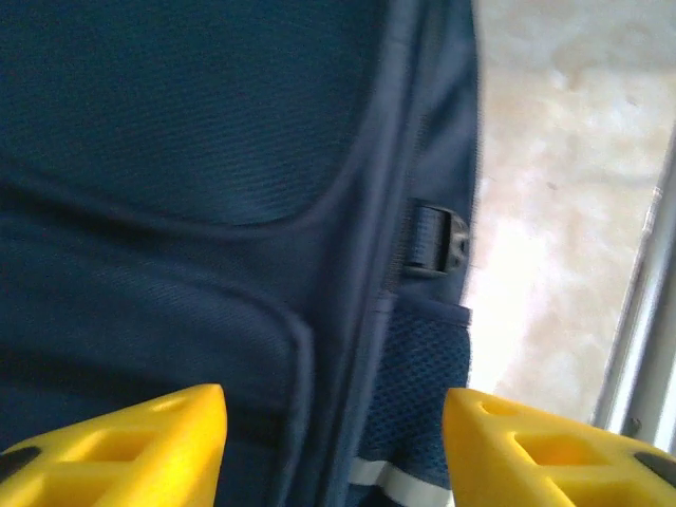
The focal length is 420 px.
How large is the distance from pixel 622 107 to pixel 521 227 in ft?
0.35

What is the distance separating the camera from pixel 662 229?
24.1 centimetres

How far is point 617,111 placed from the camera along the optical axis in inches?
9.94

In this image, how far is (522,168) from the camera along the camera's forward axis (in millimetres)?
240

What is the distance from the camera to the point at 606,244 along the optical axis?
0.23m

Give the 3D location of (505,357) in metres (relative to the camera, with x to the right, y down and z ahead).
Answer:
(0.092, 0.053, 0.217)

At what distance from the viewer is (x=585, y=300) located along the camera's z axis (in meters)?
0.23

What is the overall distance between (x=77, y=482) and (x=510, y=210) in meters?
0.23

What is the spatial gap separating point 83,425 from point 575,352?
23.0 cm

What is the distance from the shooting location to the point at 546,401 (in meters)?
0.21

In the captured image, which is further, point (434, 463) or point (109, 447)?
point (434, 463)

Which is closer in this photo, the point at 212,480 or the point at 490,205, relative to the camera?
the point at 212,480

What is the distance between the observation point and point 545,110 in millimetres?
248

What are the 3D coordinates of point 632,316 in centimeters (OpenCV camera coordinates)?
(16.8, 3.3, 22.9)

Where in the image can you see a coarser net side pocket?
(423, 359)

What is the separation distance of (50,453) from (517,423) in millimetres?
77

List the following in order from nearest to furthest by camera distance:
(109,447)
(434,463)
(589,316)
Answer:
(109,447) < (434,463) < (589,316)

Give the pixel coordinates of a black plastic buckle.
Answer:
[435, 238]

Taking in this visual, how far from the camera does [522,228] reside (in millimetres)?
232
